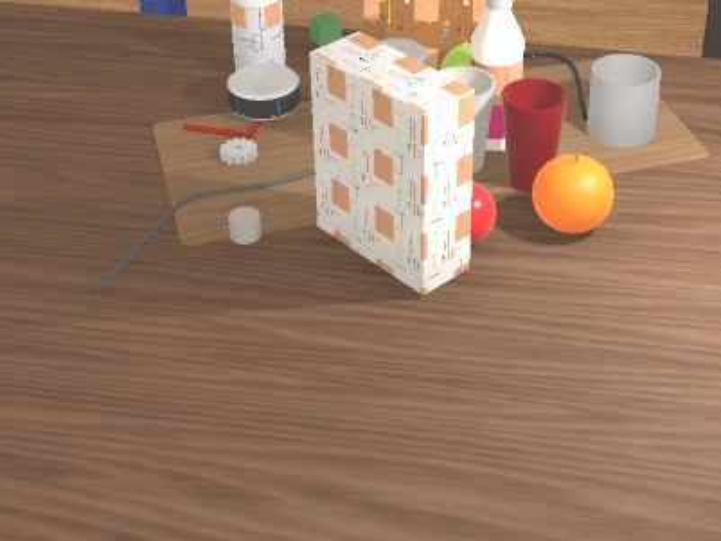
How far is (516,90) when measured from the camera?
1404mm

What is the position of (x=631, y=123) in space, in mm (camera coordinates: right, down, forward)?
(304, -165, 1471)

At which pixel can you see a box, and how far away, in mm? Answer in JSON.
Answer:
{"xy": [392, 159], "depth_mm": 1228}

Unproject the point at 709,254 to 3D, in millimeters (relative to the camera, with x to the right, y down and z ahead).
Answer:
(353, -16, 1334)

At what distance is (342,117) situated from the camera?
1.262 meters

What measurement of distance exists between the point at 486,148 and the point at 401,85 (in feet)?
1.014

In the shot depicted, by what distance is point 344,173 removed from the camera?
130.1 centimetres

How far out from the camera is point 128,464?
1.126 meters

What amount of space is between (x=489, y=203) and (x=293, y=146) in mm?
282

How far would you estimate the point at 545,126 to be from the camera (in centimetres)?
136.5

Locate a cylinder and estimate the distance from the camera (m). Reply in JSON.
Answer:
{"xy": [245, 225], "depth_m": 1.347}

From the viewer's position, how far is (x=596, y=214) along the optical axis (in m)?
1.328

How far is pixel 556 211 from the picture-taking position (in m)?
1.327

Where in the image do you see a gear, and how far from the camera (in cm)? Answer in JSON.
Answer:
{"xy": [238, 151], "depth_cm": 148.0}

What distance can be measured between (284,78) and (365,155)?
0.338 metres

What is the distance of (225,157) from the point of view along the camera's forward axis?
1.481 m

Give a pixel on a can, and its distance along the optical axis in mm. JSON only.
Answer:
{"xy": [263, 92], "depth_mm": 1535}
